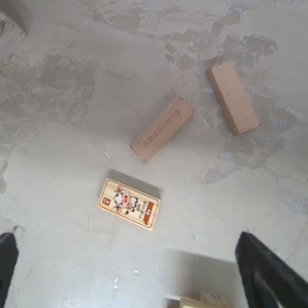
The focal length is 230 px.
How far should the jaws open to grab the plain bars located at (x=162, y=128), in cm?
Around 2.4 centimetres
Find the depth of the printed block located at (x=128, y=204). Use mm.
Around 226 millimetres
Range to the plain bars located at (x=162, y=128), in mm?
Around 240 millimetres
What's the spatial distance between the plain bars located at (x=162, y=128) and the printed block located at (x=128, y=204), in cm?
Around 8.1 centimetres
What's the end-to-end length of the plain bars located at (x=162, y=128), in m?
Around 0.077 metres
